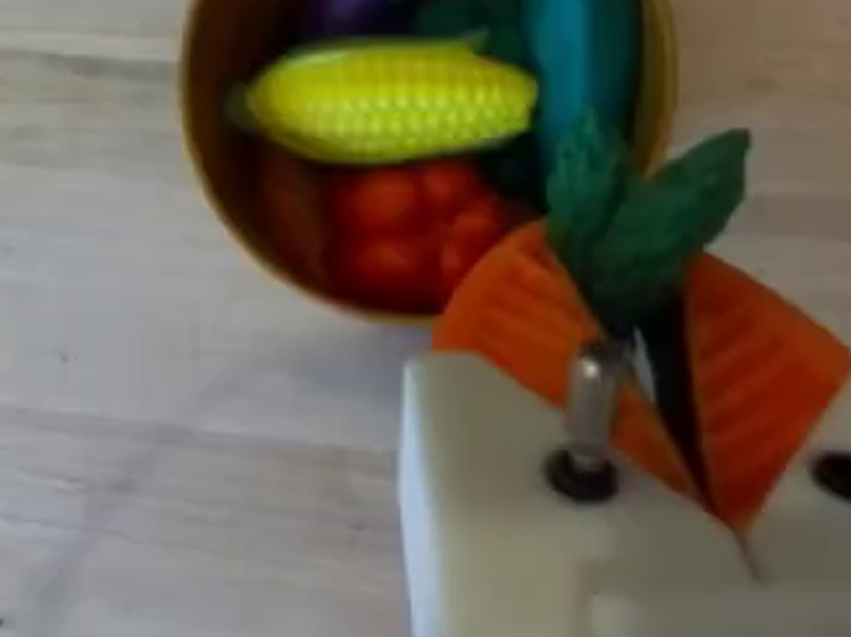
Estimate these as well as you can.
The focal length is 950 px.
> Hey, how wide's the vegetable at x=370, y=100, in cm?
3.7
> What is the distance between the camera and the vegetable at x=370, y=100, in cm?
28.7
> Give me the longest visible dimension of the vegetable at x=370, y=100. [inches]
3.6
